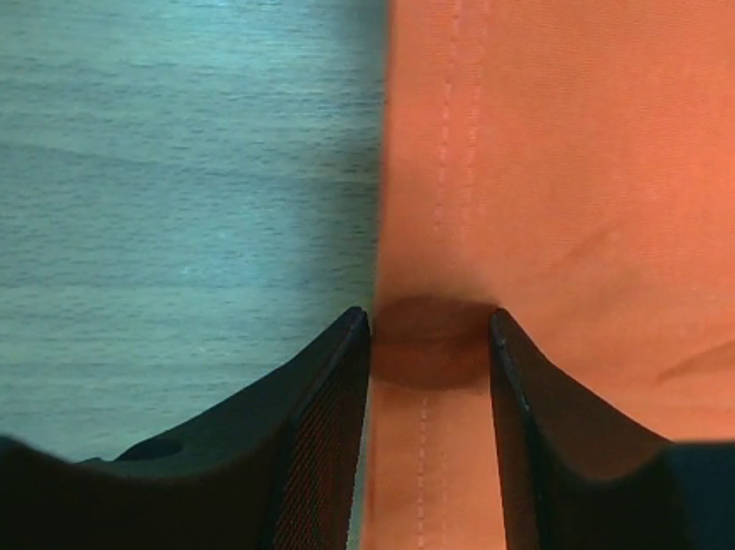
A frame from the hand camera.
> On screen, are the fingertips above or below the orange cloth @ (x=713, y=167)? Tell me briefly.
In the camera image, the fingertips are below the orange cloth @ (x=713, y=167).
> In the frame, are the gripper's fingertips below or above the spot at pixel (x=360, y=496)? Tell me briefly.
In the frame, the gripper's fingertips are above the spot at pixel (x=360, y=496).
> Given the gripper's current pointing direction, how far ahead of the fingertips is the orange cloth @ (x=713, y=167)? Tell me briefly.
0.028m or so.
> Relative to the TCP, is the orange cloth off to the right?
yes
